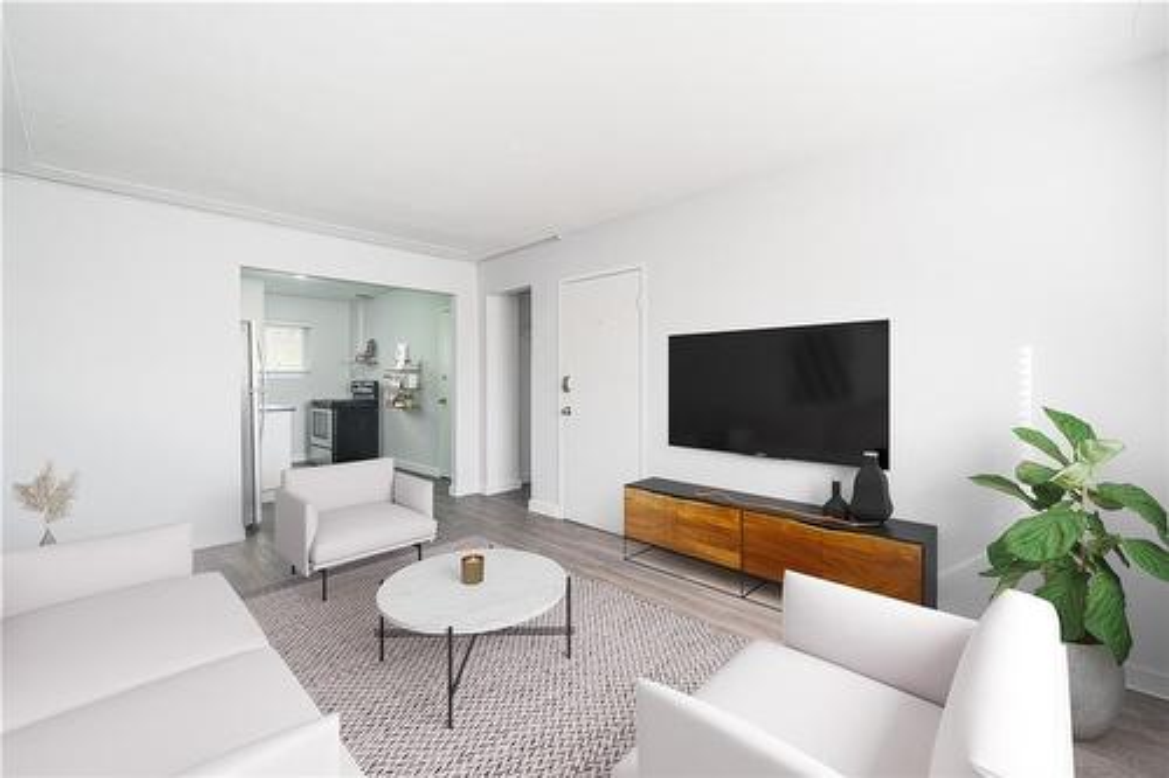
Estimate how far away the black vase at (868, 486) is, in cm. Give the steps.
Edges: (871, 450), (871, 523)
Actual span ≈ 37.2 cm
Span in pixels = 523 − 450 = 73 px
Focal length ≈ 500 px
Depth = focal length × actual span ÷ span in pixels = 500 × 37.2 ÷ 73 = 254.8 cm
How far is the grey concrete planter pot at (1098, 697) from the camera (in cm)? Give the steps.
Edges: (1090, 644), (1098, 738)
Actual span ≈ 33.6 cm
Span in pixels = √((1098 − 1090)² + (738 − 644)²) = 94 px
Depth = focal length × actual span ÷ span in pixels = 500 × 33.6 ÷ 94 = 178.7 cm
